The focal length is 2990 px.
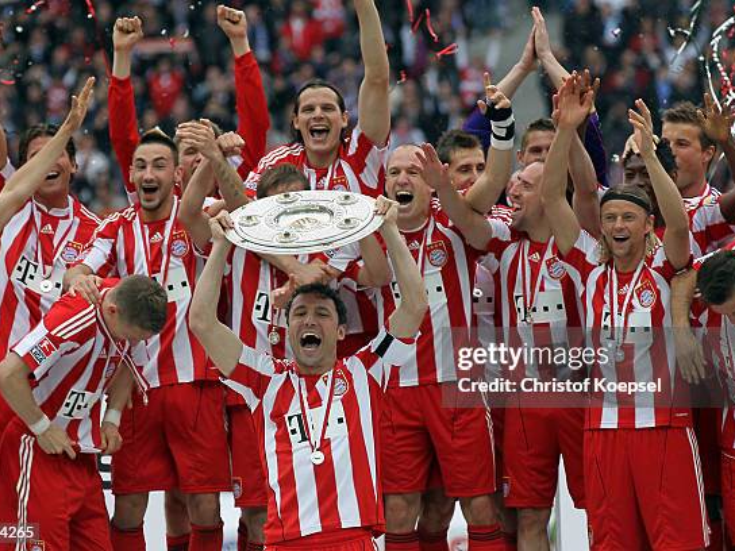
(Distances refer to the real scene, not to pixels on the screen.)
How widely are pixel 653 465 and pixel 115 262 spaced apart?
2.79m

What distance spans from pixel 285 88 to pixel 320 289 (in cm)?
1194

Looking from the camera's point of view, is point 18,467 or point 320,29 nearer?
point 18,467

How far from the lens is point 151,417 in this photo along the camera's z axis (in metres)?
13.6

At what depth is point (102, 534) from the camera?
41.9 feet

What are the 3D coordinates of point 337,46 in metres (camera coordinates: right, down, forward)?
(-0.24, -1.82, 23.75)

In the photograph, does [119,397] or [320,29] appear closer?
[119,397]

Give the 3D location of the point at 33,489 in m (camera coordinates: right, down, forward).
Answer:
(-1.40, 0.89, 12.47)

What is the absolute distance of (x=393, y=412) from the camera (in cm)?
1343

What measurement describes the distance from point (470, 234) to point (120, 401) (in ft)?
5.70

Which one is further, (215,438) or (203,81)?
(203,81)

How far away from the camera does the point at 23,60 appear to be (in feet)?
76.9

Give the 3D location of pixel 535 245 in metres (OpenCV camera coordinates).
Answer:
(0.76, -0.14, 13.57)

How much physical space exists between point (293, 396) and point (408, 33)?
11.4 meters

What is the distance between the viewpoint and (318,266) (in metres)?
12.6

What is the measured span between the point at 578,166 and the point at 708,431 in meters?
1.31

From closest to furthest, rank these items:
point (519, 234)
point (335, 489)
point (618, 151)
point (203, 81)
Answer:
point (335, 489) < point (519, 234) < point (618, 151) < point (203, 81)

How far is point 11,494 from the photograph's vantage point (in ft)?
41.3

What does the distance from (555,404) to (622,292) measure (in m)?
0.81

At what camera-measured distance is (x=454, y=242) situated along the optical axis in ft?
44.4

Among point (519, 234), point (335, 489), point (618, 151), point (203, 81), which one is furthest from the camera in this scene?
point (203, 81)

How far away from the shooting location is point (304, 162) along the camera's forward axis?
13.8 meters

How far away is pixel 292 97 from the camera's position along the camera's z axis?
23.2m
